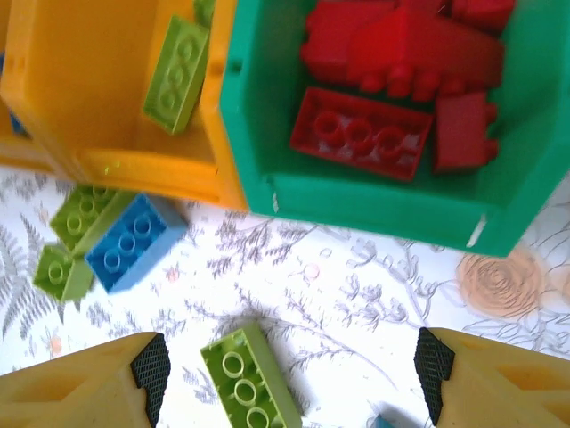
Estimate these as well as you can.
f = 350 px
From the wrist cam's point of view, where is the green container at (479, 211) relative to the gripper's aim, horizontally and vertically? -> right 75 mm / up 15 mm
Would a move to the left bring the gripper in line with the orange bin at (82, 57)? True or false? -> true
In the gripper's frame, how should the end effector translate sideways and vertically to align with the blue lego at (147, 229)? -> left 89 mm / down 30 mm
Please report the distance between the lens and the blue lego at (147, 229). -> 218 mm
